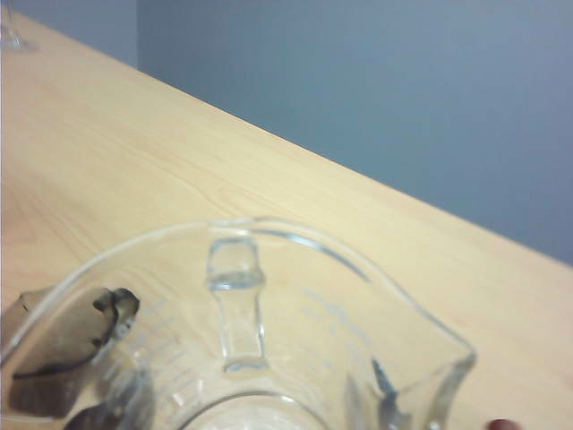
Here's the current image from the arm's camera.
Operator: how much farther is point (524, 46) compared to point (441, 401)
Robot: approximately 87.0 centimeters
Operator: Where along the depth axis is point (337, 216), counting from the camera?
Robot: approximately 47.0 centimeters
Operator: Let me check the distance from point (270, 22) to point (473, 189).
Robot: approximately 104.7 centimeters
